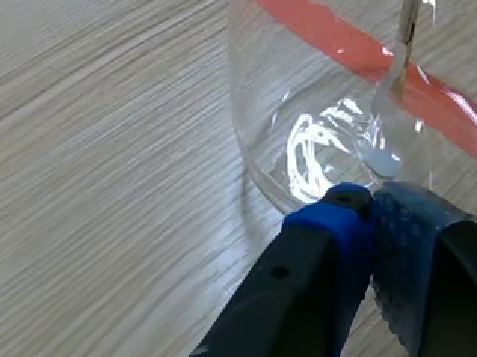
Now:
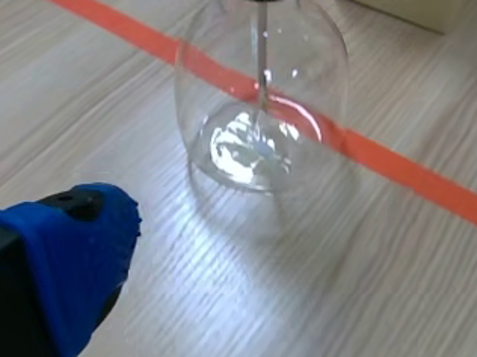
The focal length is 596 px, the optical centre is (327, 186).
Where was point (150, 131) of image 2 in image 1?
[189, 106]
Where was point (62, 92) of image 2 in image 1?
[64, 25]
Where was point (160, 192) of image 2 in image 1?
[184, 219]
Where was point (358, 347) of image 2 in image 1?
out of view
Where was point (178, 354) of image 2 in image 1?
out of view
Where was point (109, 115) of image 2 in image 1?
[128, 69]
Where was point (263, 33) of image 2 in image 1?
out of view
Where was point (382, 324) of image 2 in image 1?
out of view
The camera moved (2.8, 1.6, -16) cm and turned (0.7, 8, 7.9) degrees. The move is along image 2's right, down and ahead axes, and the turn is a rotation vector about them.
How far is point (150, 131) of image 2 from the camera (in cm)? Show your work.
Same point in image 1: (189, 106)
Lens distortion: small
Without the rotation = (189, 106) rotated by (-0.7, -8, -7.9) degrees = (88, 136)
Parallax in x = 88 - 150 = -62 px
Pixels from centre = 88 - 327 = -239 px
Depth = (focal length * move right - pixels from centre * move ahead) / parallax = (596 * 2.8 - (-239) * (-16)) / (-62) = (1668.8 - 3824) / (-62) = -2155.2 / (-62) = 34.8 cm
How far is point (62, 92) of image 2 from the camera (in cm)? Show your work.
Same point in image 1: (64, 25)
Lens distortion: small
Without the rotation = (64, 25) rotated by (-0.7, -8, -7.9) degrees = (-63, 67)
Parallax in x = -63 - 62 = -125 px
Pixels from centre = -63 - 327 = -390 px
Depth = (focal length * move right - pixels from centre * move ahead) / parallax = (596 * 2.8 - (-390) * (-16)) / (-125) = (1668.8 - 6240) / (-125) = -4571.2 / (-125) = 36.6 cm
